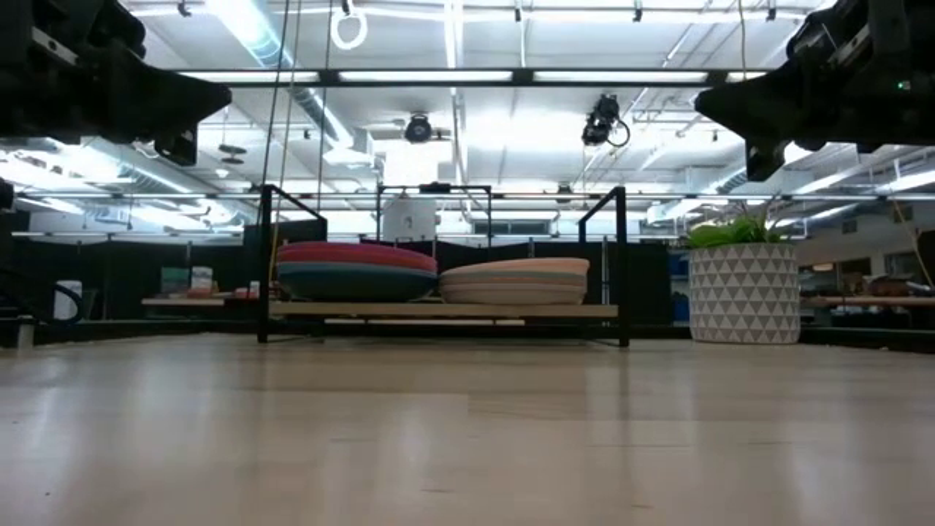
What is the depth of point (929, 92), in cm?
35.4
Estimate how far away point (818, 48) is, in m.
0.40
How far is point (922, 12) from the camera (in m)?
0.37
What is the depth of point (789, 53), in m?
0.43
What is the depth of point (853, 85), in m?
0.32
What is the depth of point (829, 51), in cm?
38.6
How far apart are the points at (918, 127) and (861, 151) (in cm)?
3.8
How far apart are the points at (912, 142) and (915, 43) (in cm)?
7.8
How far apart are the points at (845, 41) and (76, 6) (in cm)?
59.7
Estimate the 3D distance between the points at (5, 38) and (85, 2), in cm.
10.1
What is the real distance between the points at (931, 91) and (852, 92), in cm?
8.7
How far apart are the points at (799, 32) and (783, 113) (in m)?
0.11
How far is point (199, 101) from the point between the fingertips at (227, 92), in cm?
2.3
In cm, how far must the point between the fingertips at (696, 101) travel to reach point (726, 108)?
2.6
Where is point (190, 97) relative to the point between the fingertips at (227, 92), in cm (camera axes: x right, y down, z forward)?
-2.1, 0.8, -1.4
